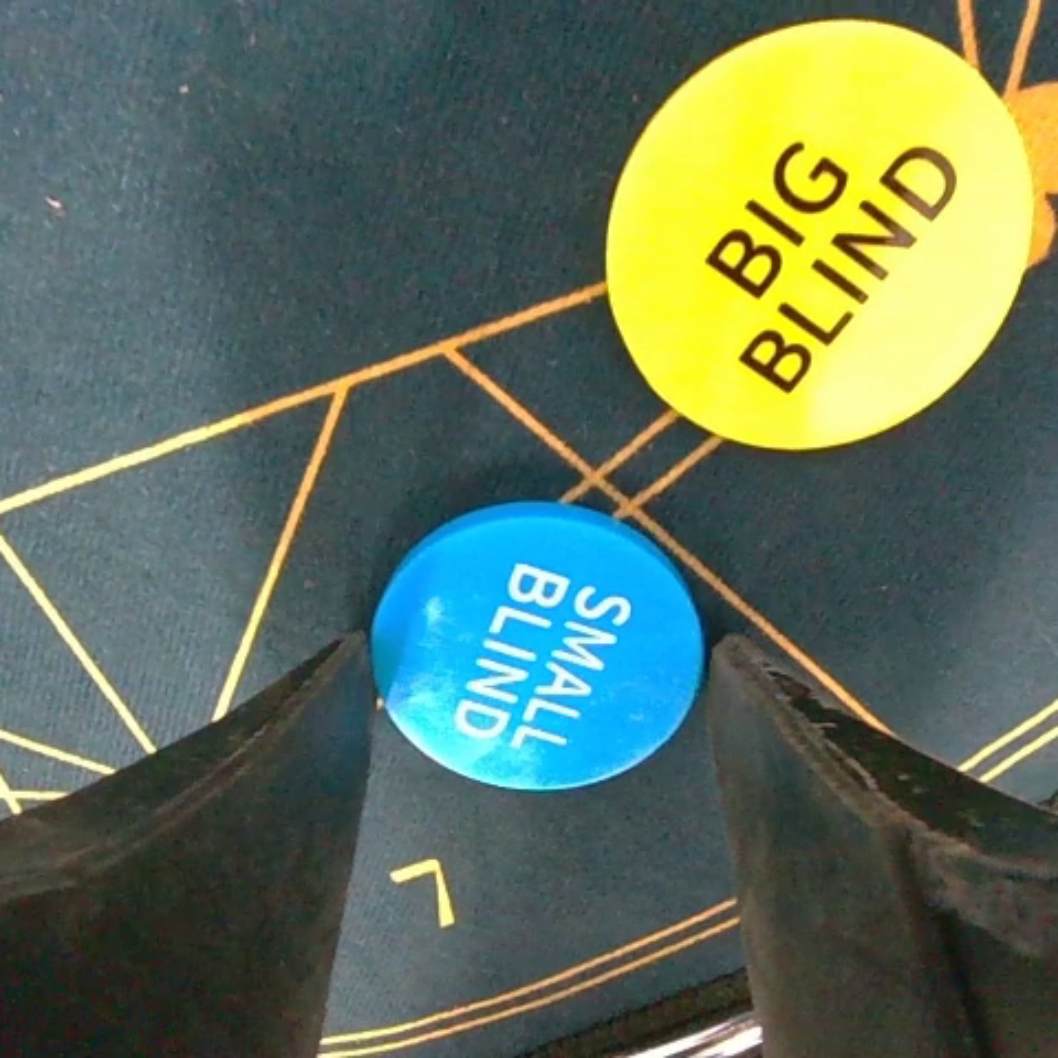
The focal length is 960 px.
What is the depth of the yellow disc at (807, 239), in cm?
10.9
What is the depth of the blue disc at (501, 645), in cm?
14.3
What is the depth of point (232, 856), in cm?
8.4
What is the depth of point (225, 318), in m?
0.125
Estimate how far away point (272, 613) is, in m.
0.147
